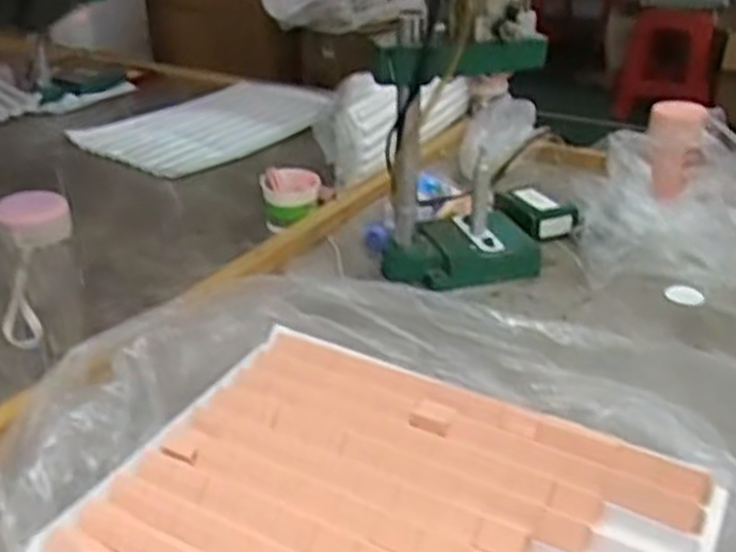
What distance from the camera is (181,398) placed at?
67.5 centimetres

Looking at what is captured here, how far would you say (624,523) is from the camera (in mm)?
551

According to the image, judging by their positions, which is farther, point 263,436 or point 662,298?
point 662,298

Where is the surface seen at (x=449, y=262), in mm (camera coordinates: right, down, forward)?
(102, -17, 1010)

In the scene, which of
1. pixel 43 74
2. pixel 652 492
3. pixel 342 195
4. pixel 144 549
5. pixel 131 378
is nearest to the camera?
pixel 144 549

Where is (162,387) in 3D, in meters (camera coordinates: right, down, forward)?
(-0.171, 0.093, 0.664)

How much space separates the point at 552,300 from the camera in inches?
39.43

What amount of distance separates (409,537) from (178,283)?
544 millimetres

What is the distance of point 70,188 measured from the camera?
1200 mm

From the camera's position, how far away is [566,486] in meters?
0.562

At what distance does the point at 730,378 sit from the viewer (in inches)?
29.79

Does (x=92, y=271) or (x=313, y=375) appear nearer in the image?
(x=313, y=375)

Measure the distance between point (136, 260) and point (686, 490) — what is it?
70.5 cm

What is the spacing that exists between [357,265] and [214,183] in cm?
31.3

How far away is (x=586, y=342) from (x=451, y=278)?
0.281 m

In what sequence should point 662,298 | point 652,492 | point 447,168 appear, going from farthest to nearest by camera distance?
1. point 447,168
2. point 662,298
3. point 652,492

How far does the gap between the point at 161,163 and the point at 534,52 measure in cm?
68.8

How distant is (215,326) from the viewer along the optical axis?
2.245 feet

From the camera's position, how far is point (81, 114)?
62.32 inches

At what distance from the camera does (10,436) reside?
0.619 m

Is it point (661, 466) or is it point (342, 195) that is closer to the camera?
point (661, 466)

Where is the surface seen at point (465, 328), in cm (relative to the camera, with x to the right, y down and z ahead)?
(9.4, 5.0, 77.8)

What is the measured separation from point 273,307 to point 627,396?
325 mm
